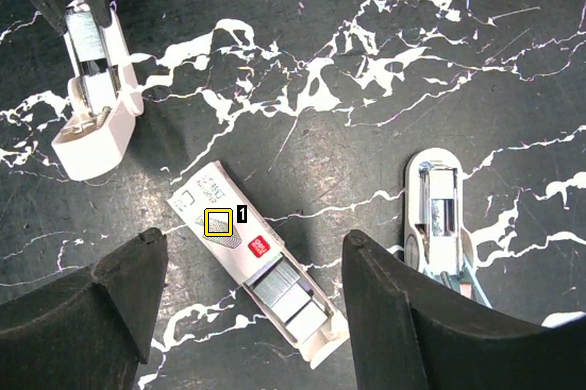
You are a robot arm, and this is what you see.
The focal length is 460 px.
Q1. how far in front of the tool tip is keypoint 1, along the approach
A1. 0.044 m

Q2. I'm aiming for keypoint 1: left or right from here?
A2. left

